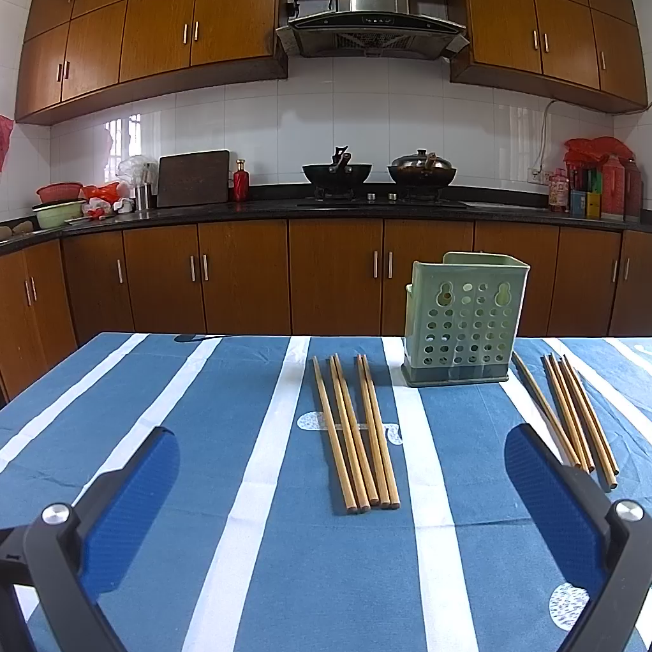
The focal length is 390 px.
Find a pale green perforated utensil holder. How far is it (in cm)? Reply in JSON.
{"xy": [464, 301], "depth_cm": 40.2}
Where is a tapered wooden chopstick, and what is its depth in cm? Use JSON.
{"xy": [326, 407], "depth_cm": 38.3}
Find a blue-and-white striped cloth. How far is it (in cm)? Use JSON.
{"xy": [266, 609], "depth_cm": 17.6}
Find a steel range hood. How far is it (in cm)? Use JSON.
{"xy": [372, 22], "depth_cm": 132.3}
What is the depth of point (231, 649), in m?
0.15
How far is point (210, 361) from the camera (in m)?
0.49
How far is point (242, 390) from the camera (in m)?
0.42
